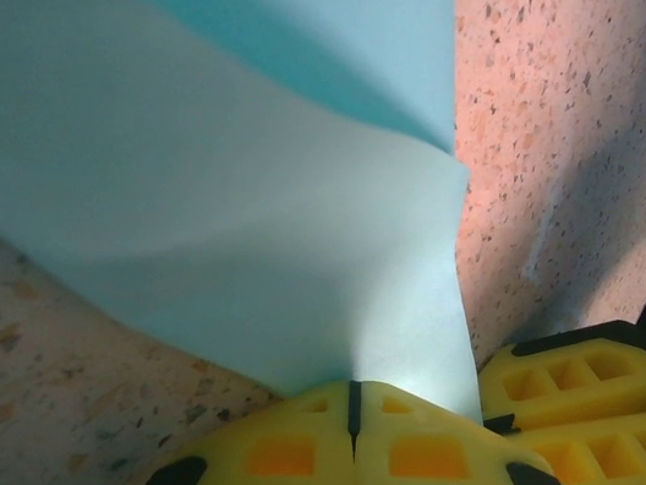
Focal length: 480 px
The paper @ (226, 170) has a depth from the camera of 5.9cm.
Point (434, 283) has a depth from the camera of 9.7cm.
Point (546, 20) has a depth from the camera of 9.4cm.
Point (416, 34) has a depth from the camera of 7.1cm.
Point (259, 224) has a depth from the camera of 6.5cm.
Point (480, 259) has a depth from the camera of 11.3cm.
